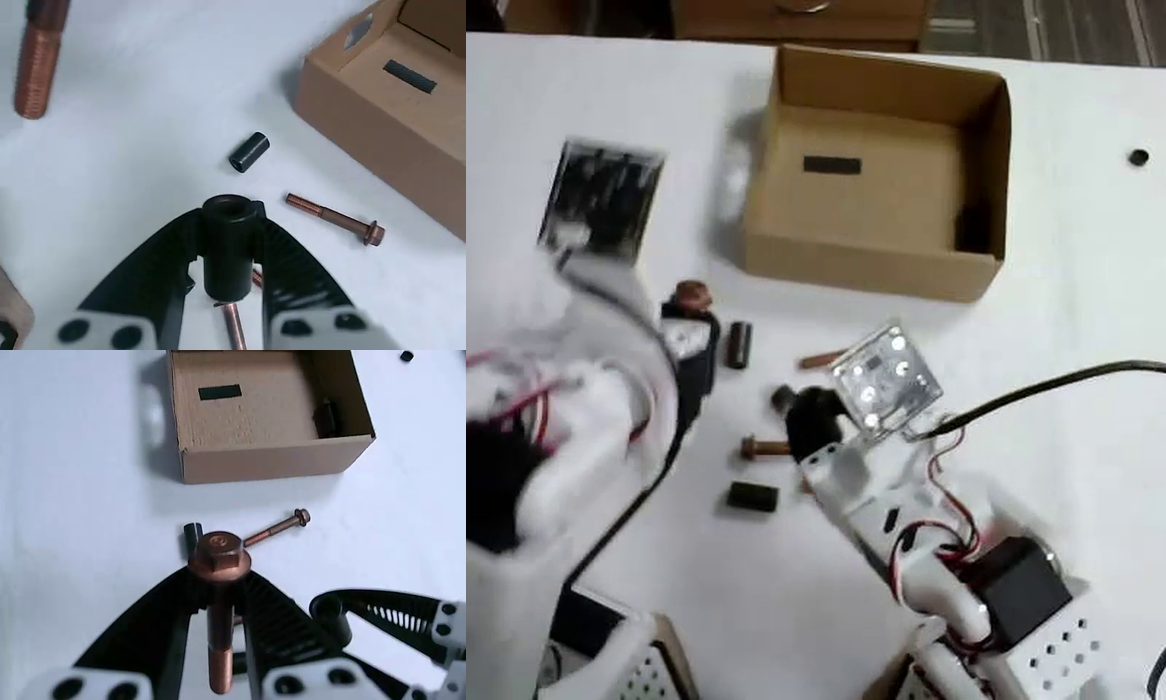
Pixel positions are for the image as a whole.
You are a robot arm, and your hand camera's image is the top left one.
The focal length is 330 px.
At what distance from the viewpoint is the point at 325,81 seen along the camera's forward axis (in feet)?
0.822

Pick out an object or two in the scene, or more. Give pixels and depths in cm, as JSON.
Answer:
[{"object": "black sleeve", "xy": [230, 245], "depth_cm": 12.4}, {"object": "bolt shaft", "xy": [234, 329], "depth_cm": 20.6}, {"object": "loose bolt", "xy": [335, 219], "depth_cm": 24.7}, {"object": "loose sleeve", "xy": [249, 152], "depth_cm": 26.5}]

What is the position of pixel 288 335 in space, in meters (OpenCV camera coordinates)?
(0.011, 0.036, 0.074)

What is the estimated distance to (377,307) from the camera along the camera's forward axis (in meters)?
0.227

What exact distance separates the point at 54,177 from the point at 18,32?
7.33 inches

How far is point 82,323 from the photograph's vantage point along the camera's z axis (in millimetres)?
75

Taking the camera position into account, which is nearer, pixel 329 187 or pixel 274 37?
pixel 329 187

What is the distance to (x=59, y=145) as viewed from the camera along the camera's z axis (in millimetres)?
276

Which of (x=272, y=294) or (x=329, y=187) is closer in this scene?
(x=272, y=294)

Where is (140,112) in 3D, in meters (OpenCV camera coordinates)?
(-0.089, -0.056, 0.296)

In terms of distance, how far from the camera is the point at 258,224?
129mm

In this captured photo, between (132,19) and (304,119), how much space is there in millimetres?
217

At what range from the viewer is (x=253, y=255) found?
5.24 inches

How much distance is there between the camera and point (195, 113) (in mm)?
298

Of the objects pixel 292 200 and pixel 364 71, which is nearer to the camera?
pixel 292 200

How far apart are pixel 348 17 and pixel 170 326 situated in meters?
0.389

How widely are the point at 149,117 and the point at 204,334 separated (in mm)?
184

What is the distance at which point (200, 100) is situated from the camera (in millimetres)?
306
